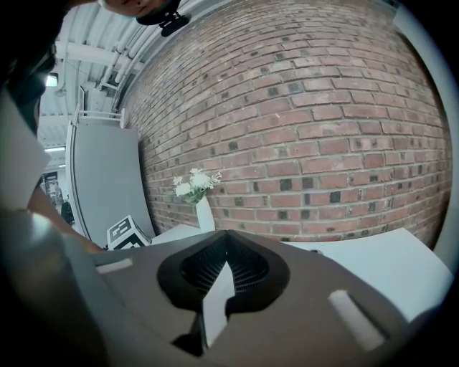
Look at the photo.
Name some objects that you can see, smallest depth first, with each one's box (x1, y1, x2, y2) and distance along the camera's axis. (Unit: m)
- white flower bouquet: [174, 168, 222, 204], 0.407 m
- white vase: [196, 196, 215, 233], 0.479 m

